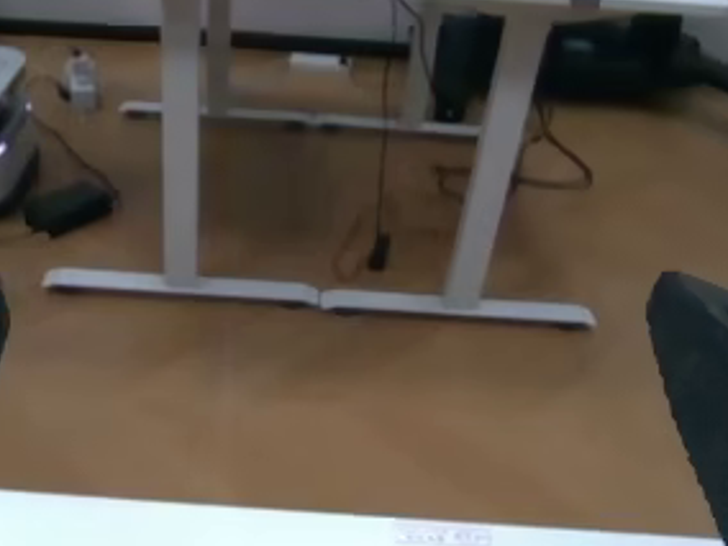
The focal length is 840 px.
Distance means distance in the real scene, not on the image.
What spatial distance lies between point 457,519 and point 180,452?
0.479m

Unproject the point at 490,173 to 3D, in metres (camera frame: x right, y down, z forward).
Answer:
(0.236, -0.187, 1.644)

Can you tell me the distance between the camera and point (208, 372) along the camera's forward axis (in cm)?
158.3

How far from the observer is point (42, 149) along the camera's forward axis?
2.270 meters

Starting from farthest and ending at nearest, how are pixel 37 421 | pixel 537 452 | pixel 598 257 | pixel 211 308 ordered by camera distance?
pixel 598 257
pixel 211 308
pixel 537 452
pixel 37 421

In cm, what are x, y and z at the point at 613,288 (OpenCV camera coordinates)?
(57.6, 4.0, 202.2)

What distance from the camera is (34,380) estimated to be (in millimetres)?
1494

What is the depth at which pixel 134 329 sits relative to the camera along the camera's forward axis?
5.444 feet

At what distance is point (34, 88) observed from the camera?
103.70 inches

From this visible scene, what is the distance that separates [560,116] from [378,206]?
0.953 m

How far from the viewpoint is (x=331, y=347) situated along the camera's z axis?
1696mm

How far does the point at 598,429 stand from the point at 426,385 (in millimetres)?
326

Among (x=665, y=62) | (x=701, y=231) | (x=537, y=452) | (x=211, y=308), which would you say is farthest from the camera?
(x=665, y=62)

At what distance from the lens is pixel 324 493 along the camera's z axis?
1.366 metres

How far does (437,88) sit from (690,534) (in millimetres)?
1707

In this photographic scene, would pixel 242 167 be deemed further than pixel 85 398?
Yes

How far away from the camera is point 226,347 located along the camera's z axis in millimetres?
1651

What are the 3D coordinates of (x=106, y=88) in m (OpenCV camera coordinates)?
(-0.843, -0.601, 2.679)

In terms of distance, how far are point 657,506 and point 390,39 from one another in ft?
7.304

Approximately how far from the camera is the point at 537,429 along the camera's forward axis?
1576mm

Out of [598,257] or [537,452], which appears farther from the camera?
[598,257]

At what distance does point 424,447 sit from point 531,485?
0.194 metres

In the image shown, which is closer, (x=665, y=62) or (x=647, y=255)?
(x=647, y=255)
